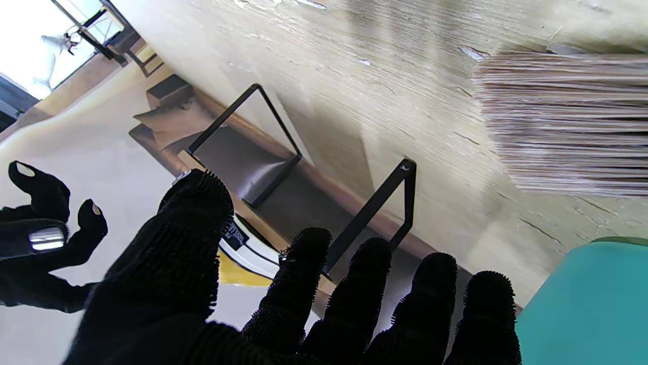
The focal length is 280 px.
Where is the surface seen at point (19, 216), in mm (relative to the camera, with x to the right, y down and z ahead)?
(-246, 18, 225)

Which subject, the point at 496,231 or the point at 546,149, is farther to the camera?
the point at 496,231

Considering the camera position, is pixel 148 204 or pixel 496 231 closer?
pixel 496 231

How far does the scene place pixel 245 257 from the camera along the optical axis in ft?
0.957

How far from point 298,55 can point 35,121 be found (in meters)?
0.974

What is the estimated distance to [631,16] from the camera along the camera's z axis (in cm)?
9.8

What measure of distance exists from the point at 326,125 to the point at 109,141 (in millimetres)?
662

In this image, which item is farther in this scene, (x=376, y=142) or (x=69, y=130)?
(x=69, y=130)

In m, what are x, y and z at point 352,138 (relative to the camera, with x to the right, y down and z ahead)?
(0.046, -0.072, 0.357)

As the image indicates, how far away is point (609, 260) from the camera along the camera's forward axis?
176mm

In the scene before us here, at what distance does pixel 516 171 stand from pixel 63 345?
0.778m

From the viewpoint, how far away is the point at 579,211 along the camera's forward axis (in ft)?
0.615

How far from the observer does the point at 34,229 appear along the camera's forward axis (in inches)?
8.48

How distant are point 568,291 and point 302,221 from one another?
0.422 m

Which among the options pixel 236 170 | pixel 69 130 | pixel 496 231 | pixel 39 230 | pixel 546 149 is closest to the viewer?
pixel 546 149

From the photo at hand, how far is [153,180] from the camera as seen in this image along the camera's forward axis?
0.652 m

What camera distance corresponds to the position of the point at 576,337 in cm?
16.3

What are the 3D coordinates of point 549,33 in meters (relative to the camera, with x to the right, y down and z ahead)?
(0.103, -0.071, 0.121)

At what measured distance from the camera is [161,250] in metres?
0.062

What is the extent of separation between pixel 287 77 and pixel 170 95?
0.579m

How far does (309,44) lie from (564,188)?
0.762 feet

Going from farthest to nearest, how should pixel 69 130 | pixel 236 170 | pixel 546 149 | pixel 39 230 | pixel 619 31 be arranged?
pixel 69 130, pixel 236 170, pixel 39 230, pixel 546 149, pixel 619 31

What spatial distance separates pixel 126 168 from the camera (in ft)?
2.231
